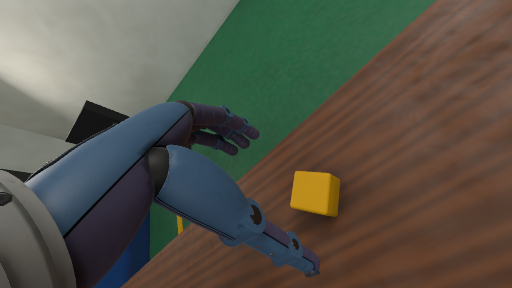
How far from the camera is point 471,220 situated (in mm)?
173

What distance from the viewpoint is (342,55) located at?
133.7cm

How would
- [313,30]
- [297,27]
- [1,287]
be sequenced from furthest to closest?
1. [297,27]
2. [313,30]
3. [1,287]

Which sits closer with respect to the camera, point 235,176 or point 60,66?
point 235,176

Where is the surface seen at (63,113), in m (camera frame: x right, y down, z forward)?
(-3.076, -0.487, 3.037)

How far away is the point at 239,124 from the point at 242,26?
9.029ft

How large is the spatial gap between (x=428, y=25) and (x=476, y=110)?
5.25 inches

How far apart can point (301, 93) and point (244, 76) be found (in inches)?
33.03

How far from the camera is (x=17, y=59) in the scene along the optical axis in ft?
7.96

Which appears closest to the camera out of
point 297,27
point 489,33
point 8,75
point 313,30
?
point 489,33

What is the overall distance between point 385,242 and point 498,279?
0.08 metres

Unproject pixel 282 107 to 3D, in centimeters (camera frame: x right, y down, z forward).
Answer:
(21.6, -29.7, 154.8)

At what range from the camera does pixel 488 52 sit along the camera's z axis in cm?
20.3

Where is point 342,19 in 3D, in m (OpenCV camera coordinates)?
(0.657, -0.945, 1.443)

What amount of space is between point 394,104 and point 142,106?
391.1 centimetres

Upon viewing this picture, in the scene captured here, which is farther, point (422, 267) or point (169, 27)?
point (169, 27)

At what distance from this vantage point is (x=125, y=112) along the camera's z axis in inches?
132.88

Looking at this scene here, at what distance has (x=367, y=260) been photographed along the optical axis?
0.693ft

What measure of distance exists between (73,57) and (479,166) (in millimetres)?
3836

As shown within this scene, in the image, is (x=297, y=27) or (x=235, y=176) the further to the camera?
(x=297, y=27)

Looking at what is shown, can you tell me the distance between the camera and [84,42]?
8.335 feet

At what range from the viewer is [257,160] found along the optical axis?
5.036 feet

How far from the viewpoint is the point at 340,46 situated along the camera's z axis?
4.506 feet
